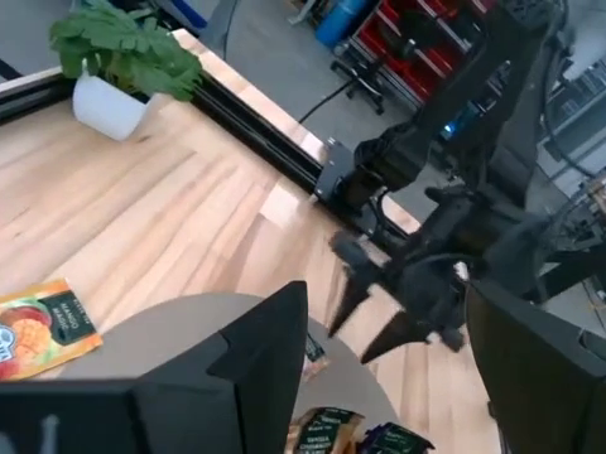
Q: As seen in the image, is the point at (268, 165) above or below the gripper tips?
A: above
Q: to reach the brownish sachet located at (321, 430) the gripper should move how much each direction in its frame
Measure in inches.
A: 1.4 in left, 8.7 in down and 6.6 in forward
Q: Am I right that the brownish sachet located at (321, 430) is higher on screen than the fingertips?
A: no
